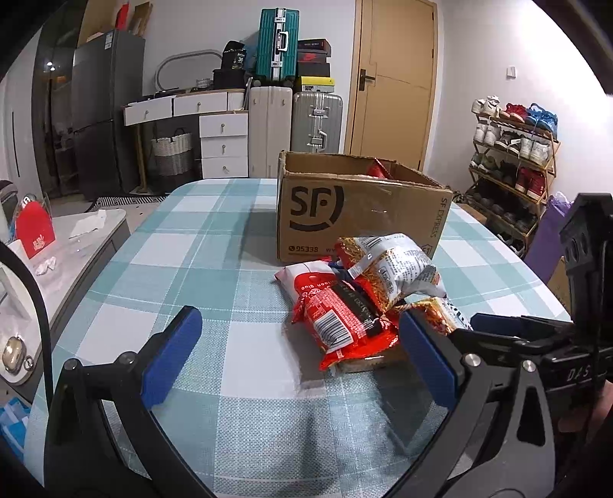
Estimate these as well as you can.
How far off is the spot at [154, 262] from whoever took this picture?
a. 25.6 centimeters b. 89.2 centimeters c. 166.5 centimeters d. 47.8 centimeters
a. 25.6 centimeters

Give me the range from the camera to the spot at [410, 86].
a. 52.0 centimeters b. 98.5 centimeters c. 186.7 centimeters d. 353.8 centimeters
c. 186.7 centimeters

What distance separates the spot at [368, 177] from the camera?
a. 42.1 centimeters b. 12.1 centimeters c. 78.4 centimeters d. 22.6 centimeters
d. 22.6 centimeters

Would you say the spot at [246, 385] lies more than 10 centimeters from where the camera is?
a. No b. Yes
b. Yes

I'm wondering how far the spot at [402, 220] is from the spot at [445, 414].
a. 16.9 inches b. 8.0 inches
b. 8.0 inches

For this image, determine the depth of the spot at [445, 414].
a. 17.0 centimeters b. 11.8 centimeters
b. 11.8 centimeters

